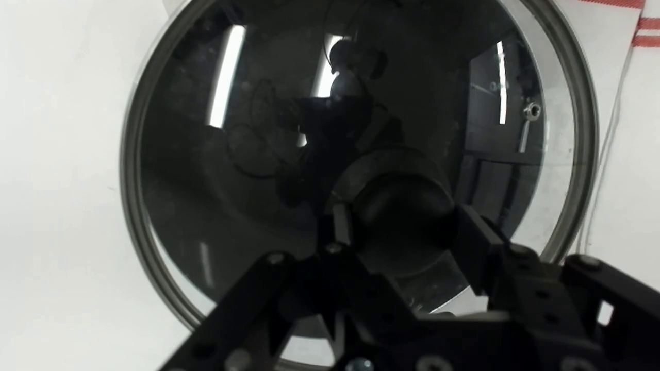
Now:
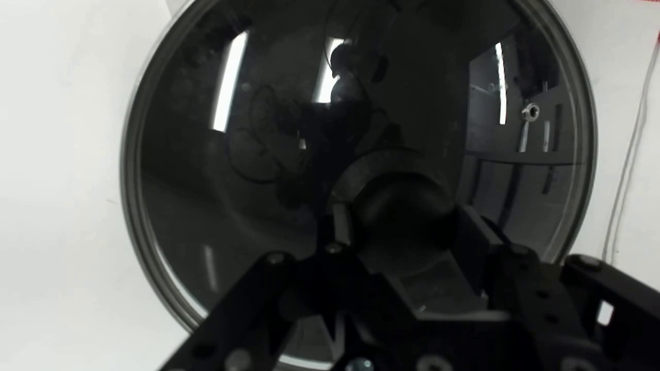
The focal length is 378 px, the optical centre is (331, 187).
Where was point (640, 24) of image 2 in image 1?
[613, 29]
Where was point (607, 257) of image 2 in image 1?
[580, 249]
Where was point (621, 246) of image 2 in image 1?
[594, 239]
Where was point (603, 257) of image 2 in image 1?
[578, 250]
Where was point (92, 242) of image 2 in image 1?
[93, 232]
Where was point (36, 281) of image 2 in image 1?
[41, 268]
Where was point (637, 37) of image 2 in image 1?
[610, 42]
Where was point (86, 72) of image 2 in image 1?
[86, 74]
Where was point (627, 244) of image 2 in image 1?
[600, 238]
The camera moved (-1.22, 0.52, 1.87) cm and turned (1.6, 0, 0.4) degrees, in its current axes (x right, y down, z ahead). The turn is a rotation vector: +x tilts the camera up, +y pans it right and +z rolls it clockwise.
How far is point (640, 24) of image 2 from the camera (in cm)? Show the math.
In image 1: (613, 29)
Lens distortion: small
Corrected for the turn = (613, 29) rotated by (-1.6, 0, -0.4) degrees = (609, 39)
Shift in x = 609 - 640 = -31 px
Pixels from centre = 609 - 331 = 278 px
Depth = (focal length * move right - pixels from centre * move ahead) / shift = (378 * (-1.22) - 278 * 1.87) / (-31) = (-461.16 - 519.86) / (-31) = -981.02 / (-31) = 31.6 cm
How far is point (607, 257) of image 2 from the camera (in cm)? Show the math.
In image 1: (580, 249)
Lens distortion: small
Corrected for the turn = (580, 249) rotated by (-1.6, 0, -0.4) degrees = (582, 258)
Shift in x = 582 - 607 = -25 px
Pixels from centre = 582 - 331 = 251 px
Depth = (focal length * move right - pixels from centre * move ahead) / shift = (378 * (-1.22) - 251 * 1.87) / (-25) = (-461.16 - 469.37) / (-25) = -930.53 / (-25) = 37.2 cm
